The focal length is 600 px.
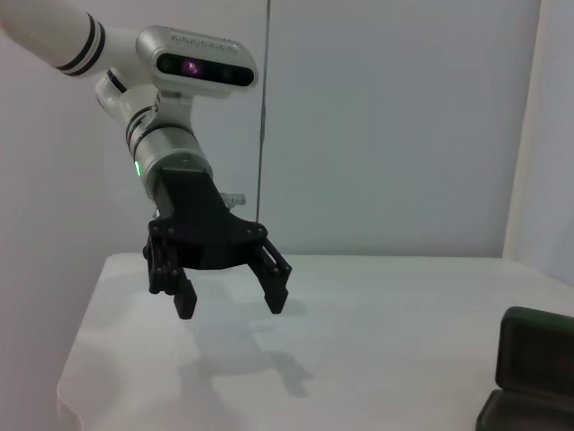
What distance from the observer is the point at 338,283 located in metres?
0.744

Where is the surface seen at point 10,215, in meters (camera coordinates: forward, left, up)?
(0.781, 0.352, 0.000)

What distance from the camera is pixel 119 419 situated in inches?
15.91

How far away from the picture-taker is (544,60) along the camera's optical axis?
867 mm

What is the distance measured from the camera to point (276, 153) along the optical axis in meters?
0.835

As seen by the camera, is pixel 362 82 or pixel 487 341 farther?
pixel 362 82

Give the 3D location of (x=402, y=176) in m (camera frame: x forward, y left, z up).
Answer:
(0.885, -0.172, 0.058)

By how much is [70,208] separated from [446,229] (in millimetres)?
545

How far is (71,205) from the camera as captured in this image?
794 millimetres

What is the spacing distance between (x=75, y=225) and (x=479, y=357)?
53.2cm

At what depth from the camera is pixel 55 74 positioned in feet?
2.454

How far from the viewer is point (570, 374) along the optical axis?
40.0cm

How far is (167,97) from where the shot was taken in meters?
0.501

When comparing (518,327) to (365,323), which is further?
(365,323)

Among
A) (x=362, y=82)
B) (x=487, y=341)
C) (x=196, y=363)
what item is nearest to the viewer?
(x=196, y=363)

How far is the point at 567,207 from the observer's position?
817 mm

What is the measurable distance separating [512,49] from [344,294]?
45.2cm

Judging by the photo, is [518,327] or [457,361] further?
[457,361]

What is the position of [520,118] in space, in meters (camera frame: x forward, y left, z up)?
(0.901, -0.351, 0.145)

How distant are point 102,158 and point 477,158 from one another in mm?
537

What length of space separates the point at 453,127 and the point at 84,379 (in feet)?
2.081

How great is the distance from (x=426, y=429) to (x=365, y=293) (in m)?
0.295

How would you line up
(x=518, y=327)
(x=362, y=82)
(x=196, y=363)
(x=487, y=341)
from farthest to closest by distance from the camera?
(x=362, y=82) → (x=487, y=341) → (x=196, y=363) → (x=518, y=327)
